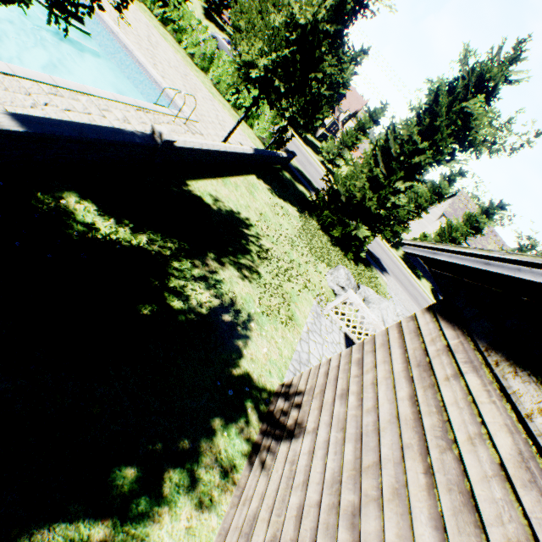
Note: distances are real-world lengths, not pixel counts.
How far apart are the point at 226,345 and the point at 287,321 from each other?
7.94ft

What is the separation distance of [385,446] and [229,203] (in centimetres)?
781

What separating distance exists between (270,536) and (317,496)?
0.63 m

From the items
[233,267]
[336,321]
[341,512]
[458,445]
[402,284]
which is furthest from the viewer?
[402,284]

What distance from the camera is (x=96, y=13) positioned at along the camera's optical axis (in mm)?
10797

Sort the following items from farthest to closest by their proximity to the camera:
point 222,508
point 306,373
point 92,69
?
point 92,69, point 306,373, point 222,508

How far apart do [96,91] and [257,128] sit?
11.1 m

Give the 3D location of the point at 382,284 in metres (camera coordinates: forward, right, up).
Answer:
(18.17, 7.47, -0.94)

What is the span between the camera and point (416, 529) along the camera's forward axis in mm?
1940

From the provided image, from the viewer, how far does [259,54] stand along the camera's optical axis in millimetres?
9195

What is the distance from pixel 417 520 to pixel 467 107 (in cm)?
1427

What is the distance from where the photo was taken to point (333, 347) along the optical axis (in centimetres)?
822

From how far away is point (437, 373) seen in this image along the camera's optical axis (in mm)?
2920

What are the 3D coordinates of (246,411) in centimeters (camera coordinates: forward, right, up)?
(467, -43, -242)

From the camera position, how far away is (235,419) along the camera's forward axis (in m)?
4.44

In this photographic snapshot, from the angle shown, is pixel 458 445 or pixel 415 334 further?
pixel 415 334

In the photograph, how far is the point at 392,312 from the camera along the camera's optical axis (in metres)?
10.4

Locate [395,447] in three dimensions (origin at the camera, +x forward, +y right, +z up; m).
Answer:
(2.57, 1.18, -1.68)

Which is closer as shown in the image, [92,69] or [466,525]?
[466,525]

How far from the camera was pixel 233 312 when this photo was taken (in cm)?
592

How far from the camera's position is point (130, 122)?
7.51 metres

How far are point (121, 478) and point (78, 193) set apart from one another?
4493 mm

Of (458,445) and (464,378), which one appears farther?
(464,378)
